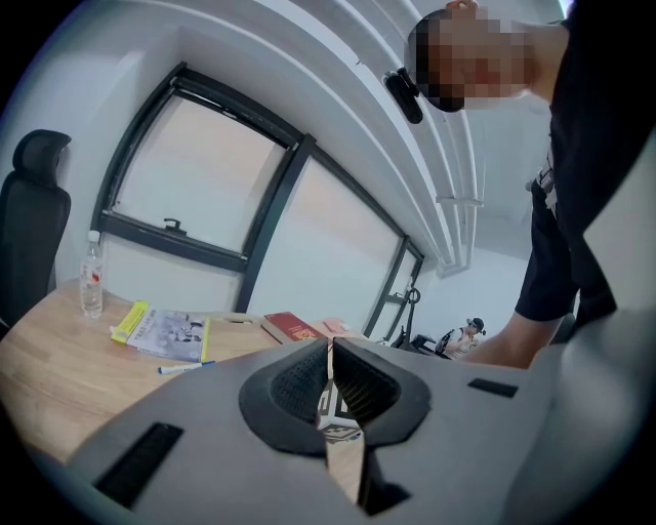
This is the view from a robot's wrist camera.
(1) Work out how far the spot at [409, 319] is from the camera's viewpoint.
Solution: The spot at [409, 319] sits about 58.6 in away.
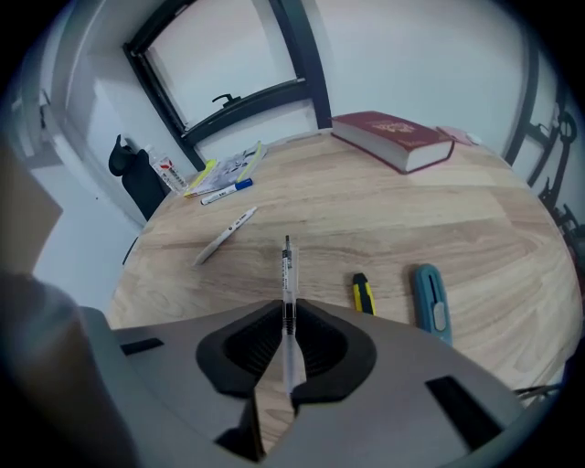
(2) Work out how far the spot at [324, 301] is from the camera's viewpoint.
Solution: The spot at [324, 301] sits about 4.9 in away.
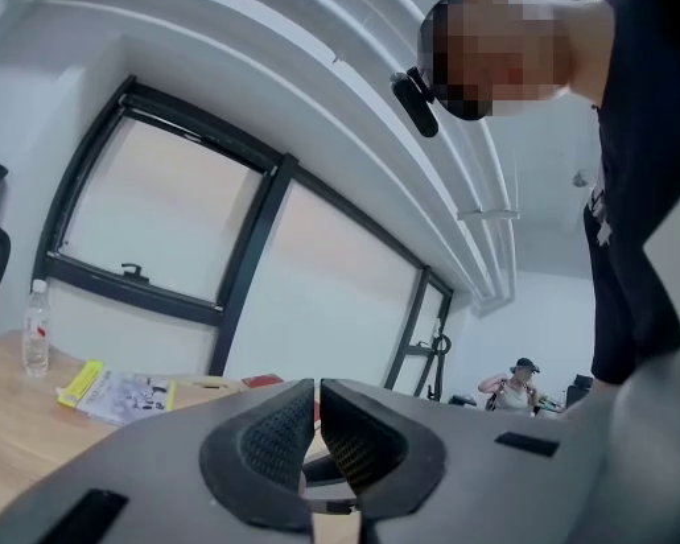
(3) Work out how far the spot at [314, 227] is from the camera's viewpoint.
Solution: The spot at [314, 227] sits about 48.1 in away.
